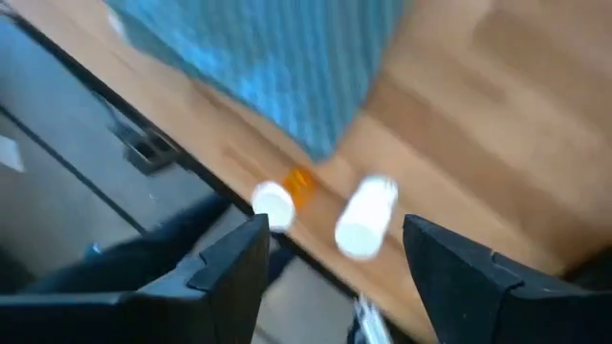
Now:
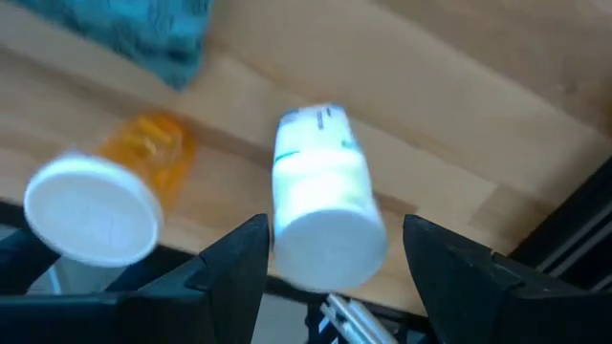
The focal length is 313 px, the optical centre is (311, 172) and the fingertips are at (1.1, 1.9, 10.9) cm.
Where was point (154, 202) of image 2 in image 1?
[294, 210]
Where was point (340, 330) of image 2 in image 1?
[360, 321]
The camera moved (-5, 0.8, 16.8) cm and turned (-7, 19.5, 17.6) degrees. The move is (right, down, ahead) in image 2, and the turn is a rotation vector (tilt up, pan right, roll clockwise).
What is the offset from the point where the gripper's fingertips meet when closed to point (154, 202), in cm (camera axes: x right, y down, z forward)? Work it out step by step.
Same point in image 1: (294, 210)
Lens distortion: small, but the point shifts too little to triangulate reliably
Depth by eye ≈ 11.5 cm
Right of the camera = (x - centre x) × depth / focal length = (154 - 311) × 11.5 / 313 = -5.8 cm
Down from the camera = (y - centre y) × depth / focal length = (202 - 172) × 11.5 / 313 = 1.1 cm
From the fingertips = (right, down, depth) - fingertips = (-5.8, 1.1, 11.5) - (1.1, 1.9, 10.9) = (-6.9, -0.8, 0.6) cm
If I closed now, would that point be between the fingertips? no
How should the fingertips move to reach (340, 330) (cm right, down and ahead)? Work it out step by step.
Same point in image 1: (360, 321)
Lens distortion: small
Corrected for the turn = (360, 321) rotated by (7, -19.5, -17.6) degrees = (289, 270)
Parallax in y = 270 - 330 = -60 px
Pixels from centre = 270 - 172 = 98 px
Depth = (focal length × move down - pixels from centre × move ahead) / parallax = (313 × 0.8 - 98 × 16.8) / (-60) = (250.4 - 1646.4) / (-60) = -1396 / (-60) = 23.3 cm
Right of the camera = (x - centre x) × depth / focal length = (340 - 311) × 23.3 / 313 = 2.2 cm
Down from the camera = (y - centre y) × depth / focal length = (330 - 172) × 23.3 / 313 = 11.8 cm
From the fingertips = (right, down, depth) - fingertips = (2.2, 11.8, 23.3) - (1.1, 1.9, 10.9) = (1.1, 9.9, 12.4) cm
If I closed now, would that point be between the fingertips? no
